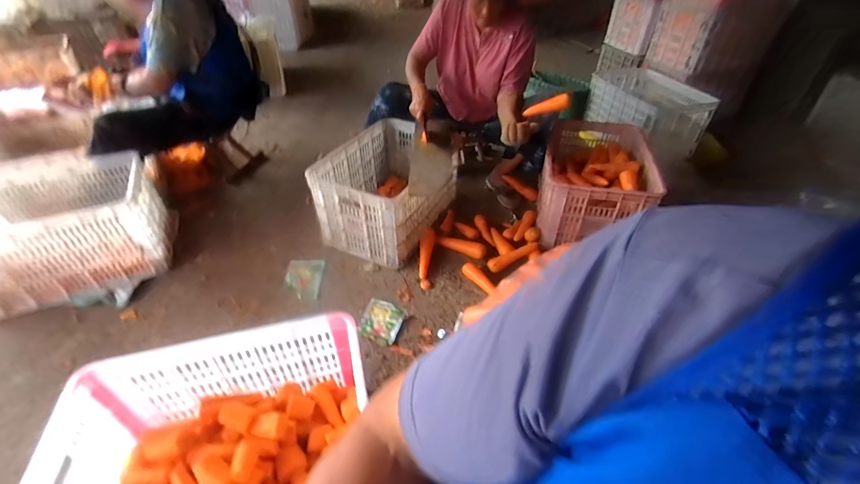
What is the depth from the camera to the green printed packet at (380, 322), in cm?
116.1
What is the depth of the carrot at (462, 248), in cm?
135.5
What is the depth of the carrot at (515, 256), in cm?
132.5
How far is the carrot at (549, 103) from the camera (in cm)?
128.1
